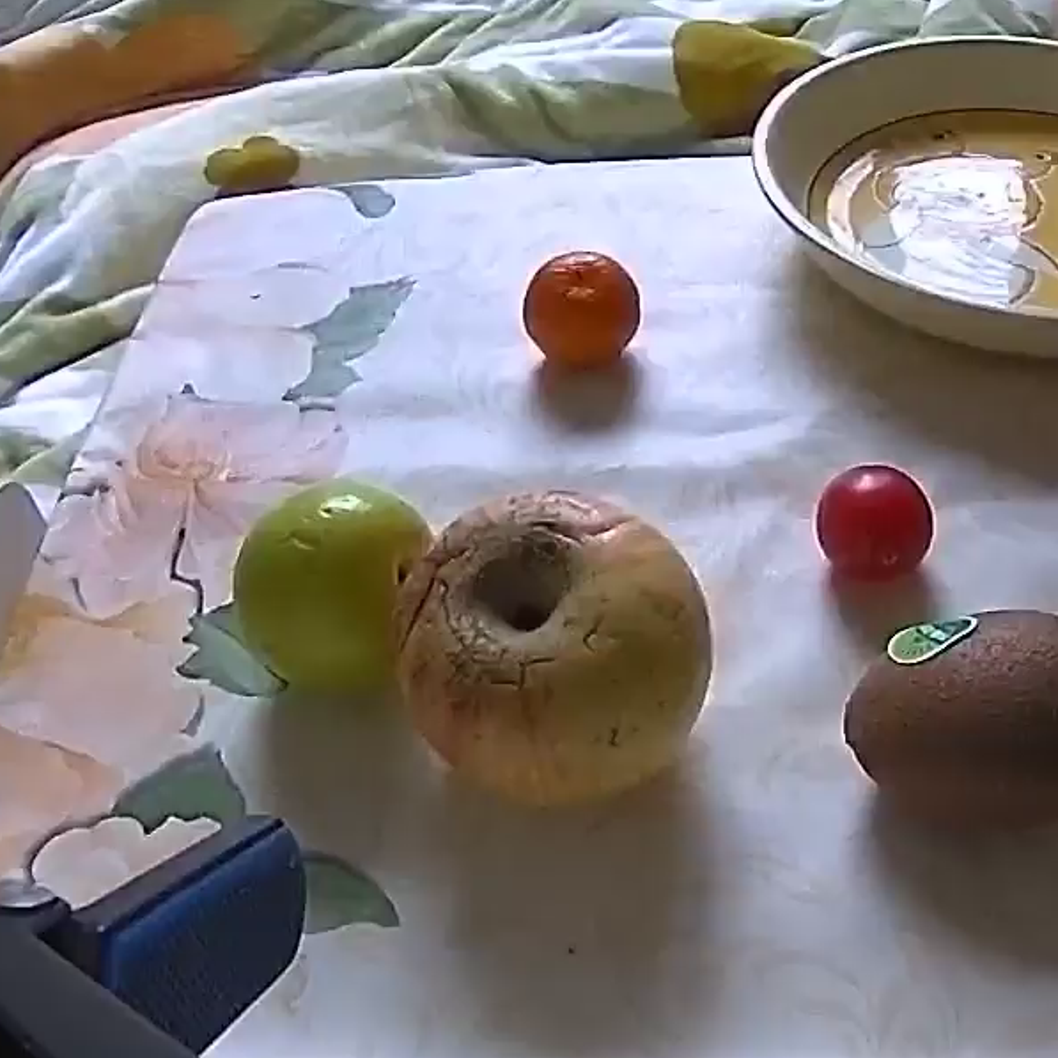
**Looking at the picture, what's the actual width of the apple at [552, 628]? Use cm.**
Maybe 6.8 centimeters.

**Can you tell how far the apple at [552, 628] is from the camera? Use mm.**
It's about 277 millimeters away.

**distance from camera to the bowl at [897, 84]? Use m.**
Maybe 0.512 meters.

